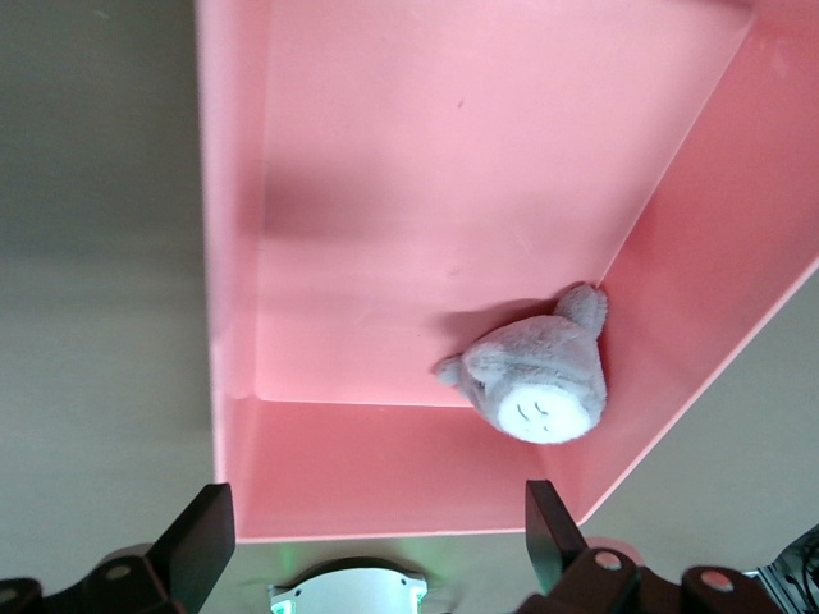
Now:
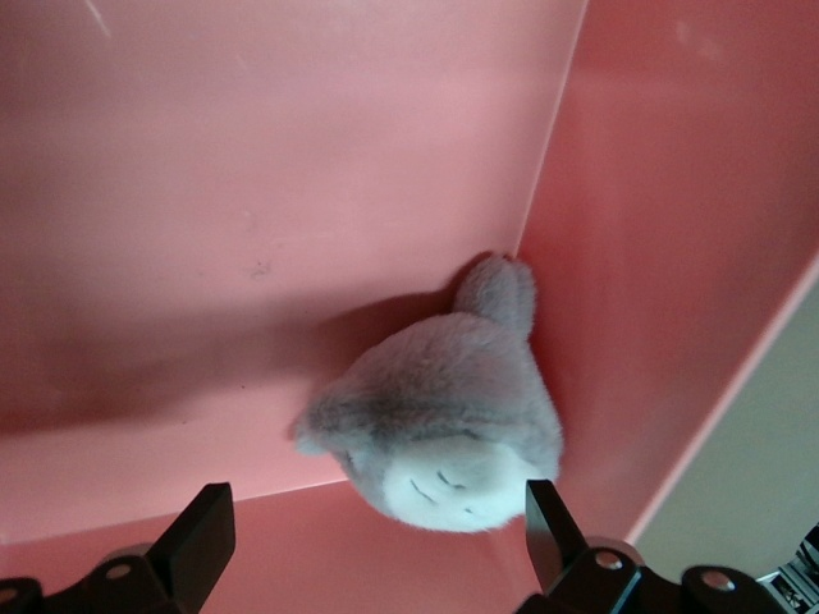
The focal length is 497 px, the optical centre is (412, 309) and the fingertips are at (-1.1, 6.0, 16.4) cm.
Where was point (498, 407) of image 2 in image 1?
[575, 374]
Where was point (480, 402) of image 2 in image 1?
[567, 369]
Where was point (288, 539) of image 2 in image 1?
[415, 433]
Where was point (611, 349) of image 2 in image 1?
[646, 354]
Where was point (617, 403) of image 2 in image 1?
[643, 385]
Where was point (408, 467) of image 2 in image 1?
[519, 397]
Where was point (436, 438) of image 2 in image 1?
[539, 384]
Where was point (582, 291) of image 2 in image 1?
[636, 317]
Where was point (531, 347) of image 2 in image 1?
[598, 344]
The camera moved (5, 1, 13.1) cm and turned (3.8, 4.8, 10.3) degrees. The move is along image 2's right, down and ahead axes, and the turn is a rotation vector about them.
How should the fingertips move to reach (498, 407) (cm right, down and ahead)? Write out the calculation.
Match in image 1: (575, 374)
Lens distortion: small
Without the rotation = (575, 374) rotated by (-3.8, -4.8, -10.3) degrees = (543, 380)
Shift in x = 543 - 498 = 45 px
Pixels from centre = 543 - 412 = 131 px
Depth = (focal length × move right - pixels from centre × move ahead) / shift = (497 × 5 - 131 × 13.1) / 45 = (2485 - 1716.1) / 45 = 768.9 / 45 = 17.1 cm
Right of the camera = (x - centre x) × depth / focal length = (498 - 412) × 17.1 / 497 = 3.0 cm
Down from the camera = (y - centre y) × depth / focal length = (407 - 309) × 17.1 / 497 = 3.4 cm
From the fingertips = (right, down, depth) - fingertips = (3.0, 3.4, 17.1) - (-1.1, 6.0, 16.4) = (4.1, -2.6, 0.7) cm
If I closed now, would that point be between the fingertips? no
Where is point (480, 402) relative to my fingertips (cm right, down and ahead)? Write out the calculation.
Match in image 1: (567, 369)
Lens distortion: small
Without the rotation = (567, 369) rotated by (-3.8, -4.8, -10.3) degrees = (535, 376)
Shift in x = 535 - 480 = 55 px
Pixels from centre = 535 - 412 = 123 px
Depth = (focal length × move right - pixels from centre × move ahead) / shift = (497 × 5 - 123 × 13.1) / 55 = (2485 - 1611.3) / 55 = 873.7 / 55 = 15.9 cm
Right of the camera = (x - centre x) × depth / focal length = (480 - 412) × 15.9 / 497 = 2.2 cm
Down from the camera = (y - centre y) × depth / focal length = (402 - 309) × 15.9 / 497 = 3.0 cm
From the fingertips = (right, down, depth) - fingertips = (2.2, 3.0, 15.9) - (-1.1, 6.0, 16.4) = (3.3, -3.0, -0.5) cm
If I closed now, would that point be between the fingertips? no
